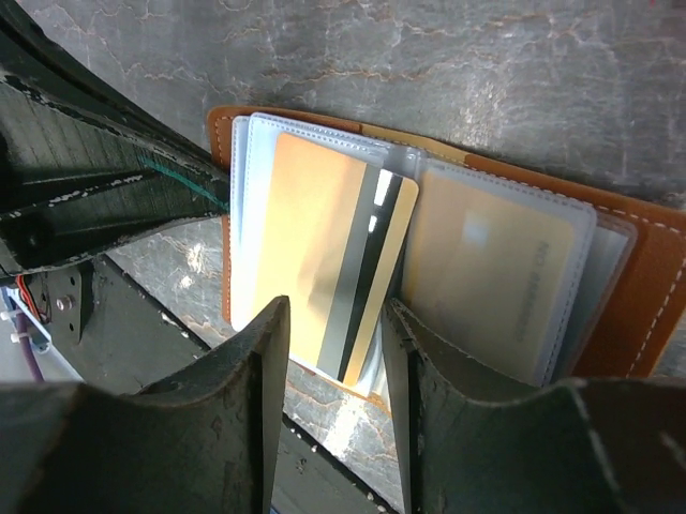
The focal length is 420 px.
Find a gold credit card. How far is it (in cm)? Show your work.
Position in the image: (498, 246)
Edges: (407, 250), (573, 298)
Apparent size = √((573 − 407)² + (298 − 250)²) = 173 px
Physical size ≈ 4.7 cm
Depth = focal length × physical size ÷ apparent size = 420 × 4.7 ÷ 173 = 11.4 cm
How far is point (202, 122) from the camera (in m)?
0.19
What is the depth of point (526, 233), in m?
0.10
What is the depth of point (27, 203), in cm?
13.0
